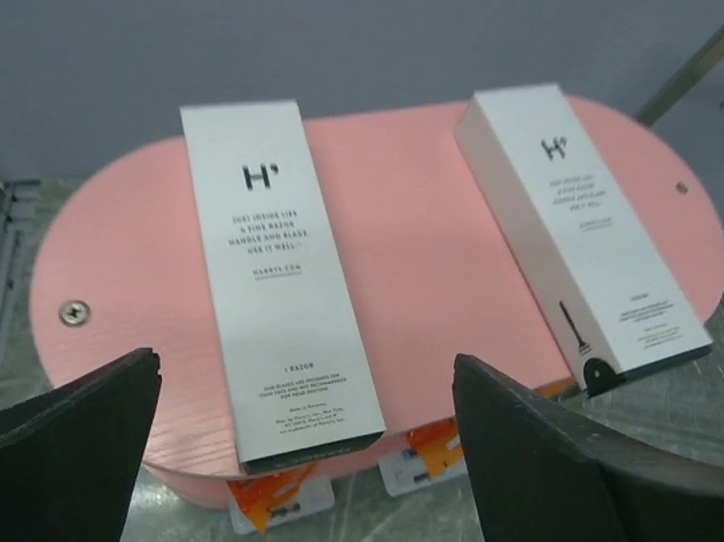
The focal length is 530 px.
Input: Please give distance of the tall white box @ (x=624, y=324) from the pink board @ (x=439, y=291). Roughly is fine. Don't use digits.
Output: Three inches
